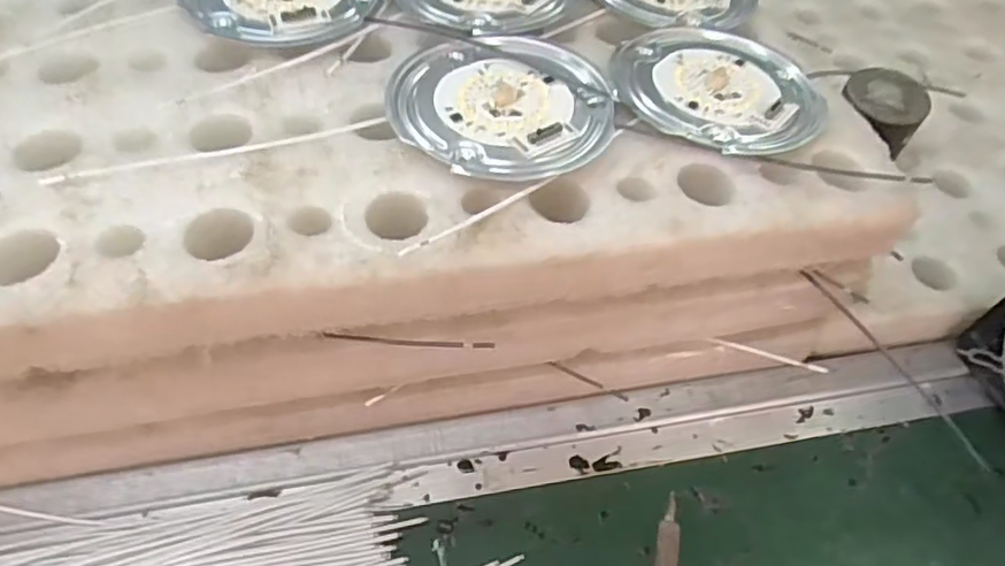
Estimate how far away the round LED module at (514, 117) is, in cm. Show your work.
Edges: (385, 106), (615, 106)
True span ≈ 10.8 cm
Apparent span = 615 - 385 = 230 px
Focal length ≈ 670 px
Distance from the camera = focal length · true span / apparent span = 670 · 10.8 / 230 = 31.5 cm
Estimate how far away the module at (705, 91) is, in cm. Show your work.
Edges: (612, 54), (825, 126)
True span ≈ 11.3 cm
Apparent span = √((825 - 612)² + (126 - 54)²) = 225 px
Distance from the camera = focal length · true span / apparent span = 670 · 11.3 / 225 = 33.6 cm
